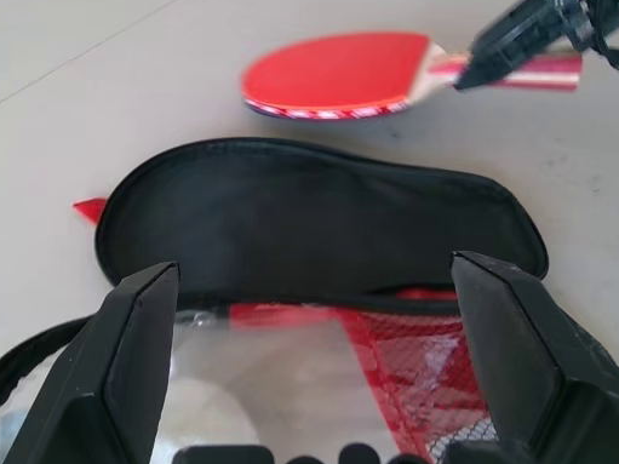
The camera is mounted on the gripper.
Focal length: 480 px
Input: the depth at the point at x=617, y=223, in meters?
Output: 0.336
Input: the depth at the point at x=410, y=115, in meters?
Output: 0.429
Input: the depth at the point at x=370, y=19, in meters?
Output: 0.584
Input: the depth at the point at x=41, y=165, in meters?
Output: 0.370
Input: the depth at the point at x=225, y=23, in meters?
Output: 0.574
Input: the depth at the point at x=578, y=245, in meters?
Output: 0.320
